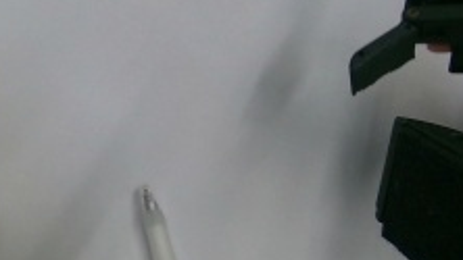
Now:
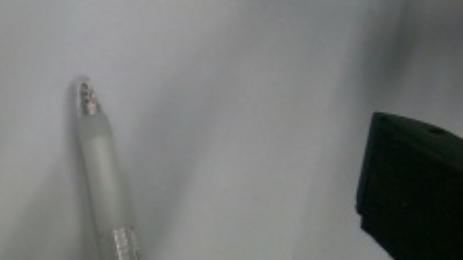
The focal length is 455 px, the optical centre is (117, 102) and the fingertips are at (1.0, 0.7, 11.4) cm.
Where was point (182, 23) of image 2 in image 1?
[208, 145]
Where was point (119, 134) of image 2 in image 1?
[170, 223]
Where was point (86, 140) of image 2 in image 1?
[149, 228]
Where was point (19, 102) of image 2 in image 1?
[102, 202]
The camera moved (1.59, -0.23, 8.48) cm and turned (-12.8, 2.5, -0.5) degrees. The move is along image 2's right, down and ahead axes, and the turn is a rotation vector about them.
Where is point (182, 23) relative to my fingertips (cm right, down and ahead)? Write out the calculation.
In image 1: (208, 145)
Lens distortion: small
Without the rotation = (208, 145) rotated by (12.8, -2.5, 0.5) degrees = (188, 44)
Shift in y = 44 - 23 = 21 px
Pixels from centre = 44 - 102 = -58 px
Depth = (focal length · move down - pixels from centre · move ahead) / shift = (455 · (-0.23) - (-58) · 8.48) / 21 = (-104.65 - (-491.84)) / 21 = 387.19 / 21 = 18.4 cm
Right of the camera = (x - centre x) · depth / focal length = (182 - 117) · 18.4 / 455 = 2.6 cm
Down from the camera = (y - centre y) · depth / focal length = (23 - 102) · 18.4 / 455 = -3.2 cm
Offset = (right, down, depth) - fingertips = (2.6, -3.2, 18.4) - (1.0, 0.7, 11.4) = (1.6, -3.9, 7.0) cm
If I closed now, would that point be between the fingertips? no
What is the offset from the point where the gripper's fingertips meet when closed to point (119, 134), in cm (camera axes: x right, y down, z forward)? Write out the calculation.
In image 1: (170, 223)
Lens distortion: small
Without the rotation = (170, 223) rotated by (12.8, -2.5, 0.5) degrees = (148, 119)
Shift in x = 148 - 119 = 29 px
Pixels from centre = 148 - 117 = 31 px
Depth = (focal length · move right - pixels from centre · move ahead) / shift = (455 · 1.59 - 31 · 8.48) / 29 = (723.45 - 262.88) / 29 = 460.57 / 29 = 15.9 cm
Right of the camera = (x - centre x) · depth / focal length = (119 - 117) · 15.9 / 455 = 0.1 cm
Down from the camera = (y - centre y) · depth / focal length = (134 - 102) · 15.9 / 455 = 1.1 cm
Offset = (right, down, depth) - fingertips = (0.1, 1.1, 15.9) - (1.0, 0.7, 11.4) = (-0.9, 0.4, 4.5) cm
If I closed now, would that point be between the fingertips? no
